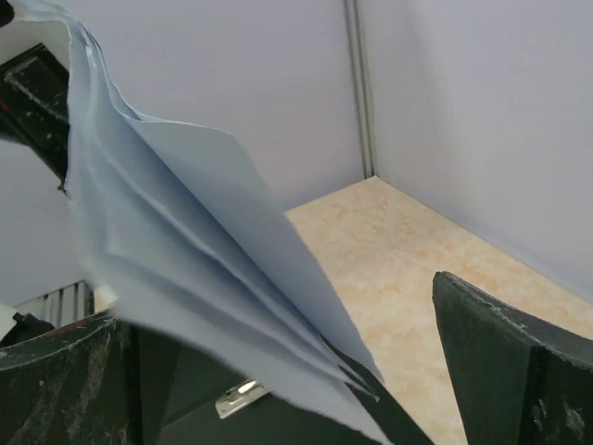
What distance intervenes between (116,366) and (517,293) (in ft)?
2.170

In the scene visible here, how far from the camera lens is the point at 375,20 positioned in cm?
83.4

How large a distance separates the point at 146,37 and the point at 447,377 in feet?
2.464

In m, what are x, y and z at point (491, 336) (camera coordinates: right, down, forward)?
(0.049, 0.029, 0.097)

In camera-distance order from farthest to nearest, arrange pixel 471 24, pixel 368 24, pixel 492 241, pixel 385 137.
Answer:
pixel 385 137 → pixel 368 24 → pixel 492 241 → pixel 471 24

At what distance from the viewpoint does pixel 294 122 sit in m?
0.932

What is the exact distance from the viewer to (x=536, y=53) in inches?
20.94

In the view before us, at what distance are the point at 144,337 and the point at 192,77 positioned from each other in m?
0.775

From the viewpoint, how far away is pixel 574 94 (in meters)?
0.505

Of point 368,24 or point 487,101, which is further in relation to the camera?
point 368,24

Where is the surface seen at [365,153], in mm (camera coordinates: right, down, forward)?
(181, -180, 1040)

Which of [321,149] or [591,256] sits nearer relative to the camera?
[591,256]

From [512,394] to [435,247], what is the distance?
2.291ft

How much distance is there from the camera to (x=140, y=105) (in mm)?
784

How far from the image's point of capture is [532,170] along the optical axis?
1.990 ft

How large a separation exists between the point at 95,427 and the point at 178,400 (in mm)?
555

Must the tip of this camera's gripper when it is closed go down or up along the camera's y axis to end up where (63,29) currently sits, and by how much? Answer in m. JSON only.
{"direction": "up", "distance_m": 0.146}

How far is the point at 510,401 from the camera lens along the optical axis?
8.7 cm

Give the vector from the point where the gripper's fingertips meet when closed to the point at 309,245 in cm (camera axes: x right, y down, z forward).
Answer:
(2.1, 2.6, 68.7)

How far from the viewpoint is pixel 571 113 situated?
1.696ft

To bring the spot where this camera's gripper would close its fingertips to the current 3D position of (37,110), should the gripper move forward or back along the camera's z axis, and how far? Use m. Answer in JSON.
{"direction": "forward", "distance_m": 0.121}

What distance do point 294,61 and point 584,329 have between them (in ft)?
2.390

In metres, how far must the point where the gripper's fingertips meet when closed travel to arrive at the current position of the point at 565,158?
0.562

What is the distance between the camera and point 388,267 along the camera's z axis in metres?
0.732

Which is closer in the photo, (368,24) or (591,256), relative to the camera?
(591,256)

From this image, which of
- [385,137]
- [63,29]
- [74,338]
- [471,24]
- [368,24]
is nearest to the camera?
[74,338]

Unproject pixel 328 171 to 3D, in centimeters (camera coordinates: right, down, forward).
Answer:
(8.3, -12.9, 102.8)
